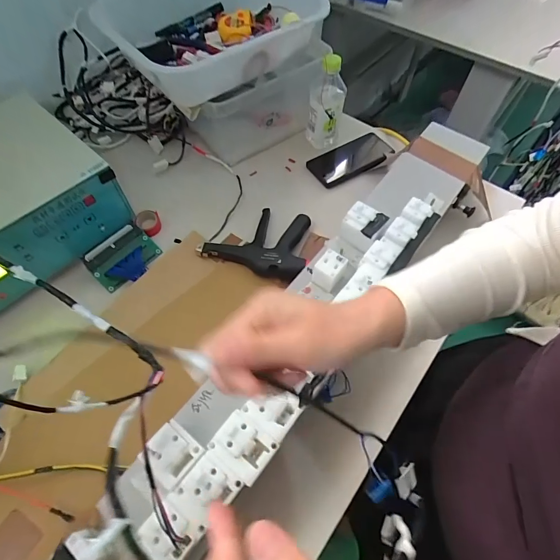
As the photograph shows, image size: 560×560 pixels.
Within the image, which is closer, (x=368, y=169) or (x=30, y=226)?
(x=30, y=226)

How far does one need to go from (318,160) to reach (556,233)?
48.1 centimetres

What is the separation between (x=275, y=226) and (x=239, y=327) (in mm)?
443

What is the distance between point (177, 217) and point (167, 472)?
0.416 m

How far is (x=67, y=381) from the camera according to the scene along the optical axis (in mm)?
467

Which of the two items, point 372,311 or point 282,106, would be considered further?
point 282,106

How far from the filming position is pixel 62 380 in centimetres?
46.5

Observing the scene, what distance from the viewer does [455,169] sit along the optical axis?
0.588 meters

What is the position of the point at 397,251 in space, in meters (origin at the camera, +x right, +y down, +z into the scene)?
(0.150, -0.036, 0.448)

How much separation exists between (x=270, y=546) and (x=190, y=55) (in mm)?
657

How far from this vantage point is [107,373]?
48.9cm

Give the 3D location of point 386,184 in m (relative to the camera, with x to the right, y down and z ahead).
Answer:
(0.183, -0.165, 0.606)

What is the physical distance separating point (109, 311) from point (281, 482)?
38.0 cm

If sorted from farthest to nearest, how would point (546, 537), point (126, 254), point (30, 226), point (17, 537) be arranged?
point (126, 254), point (30, 226), point (17, 537), point (546, 537)

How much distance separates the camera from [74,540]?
0.994 ft

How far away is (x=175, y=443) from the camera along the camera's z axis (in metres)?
0.337

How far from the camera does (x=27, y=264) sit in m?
0.511

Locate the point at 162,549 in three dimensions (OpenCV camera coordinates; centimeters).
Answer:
(-9.9, 22.7, 29.7)

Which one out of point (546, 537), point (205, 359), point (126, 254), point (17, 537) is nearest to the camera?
point (205, 359)

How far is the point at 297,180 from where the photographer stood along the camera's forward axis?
67.5 cm

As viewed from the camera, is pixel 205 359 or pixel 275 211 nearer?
pixel 205 359

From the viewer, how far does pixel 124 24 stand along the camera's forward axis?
59.6 centimetres

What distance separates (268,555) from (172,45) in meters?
0.697
